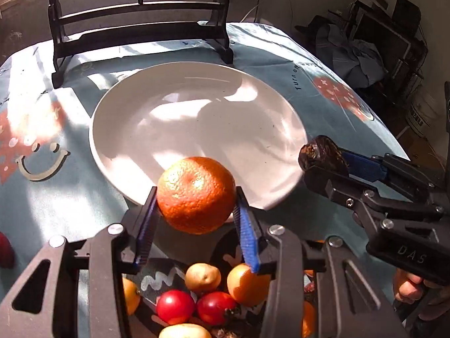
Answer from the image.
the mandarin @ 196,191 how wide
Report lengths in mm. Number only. 42
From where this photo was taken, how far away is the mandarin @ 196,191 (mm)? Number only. 99
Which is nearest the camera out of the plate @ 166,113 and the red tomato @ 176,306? red tomato
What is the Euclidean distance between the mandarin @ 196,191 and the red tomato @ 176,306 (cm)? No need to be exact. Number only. 10
